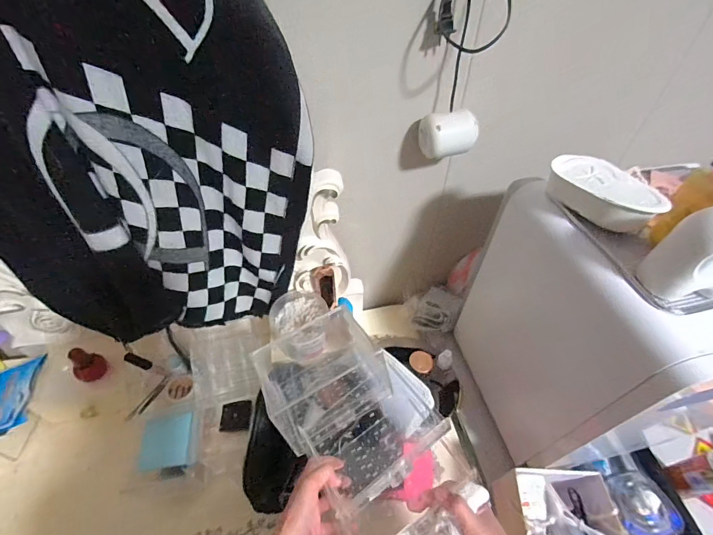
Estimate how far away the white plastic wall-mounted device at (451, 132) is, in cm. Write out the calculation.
Edge pixels: (417, 134), (479, 134)
True size ≈ 10.2 cm
Size in the image = 479 - 417 = 62 px
Focal length ≈ 350 px
Distance = focal length * true size / size in the image = 350 * 10.2 / 62 = 57.6 cm
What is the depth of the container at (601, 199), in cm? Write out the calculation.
Edge pixels: (551, 161), (651, 220)
True size ≈ 15.2 cm
Size in the image = sqrt((651 - 551)^2 + (220 - 161)^2) = 116 px
Distance = focal length * true size / size in the image = 350 * 15.2 / 116 = 45.9 cm
